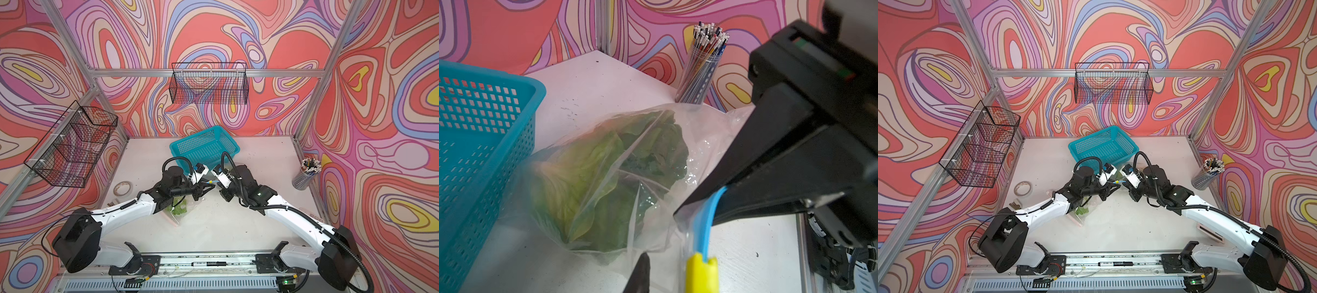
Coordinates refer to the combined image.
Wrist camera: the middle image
end effector to the blue basket at 460,158 axial (cm) = 20
hand lateral shift for the blue basket at 460,158 (cm) = 32 left
